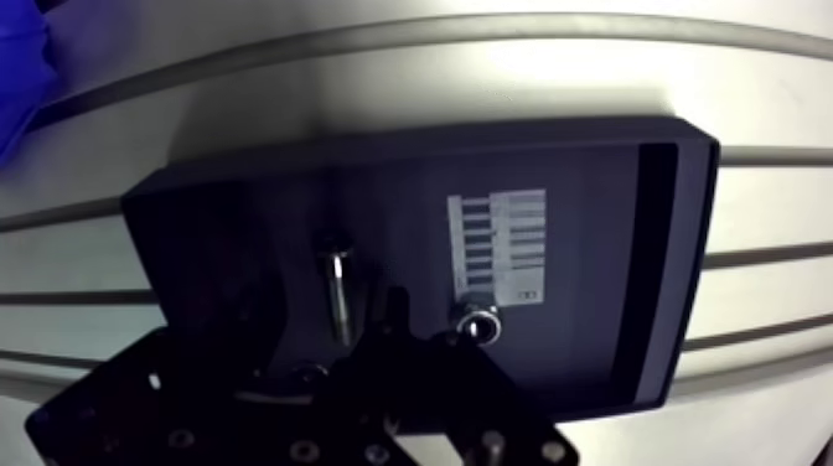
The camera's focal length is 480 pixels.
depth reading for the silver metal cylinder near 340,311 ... 18.3 centimetres
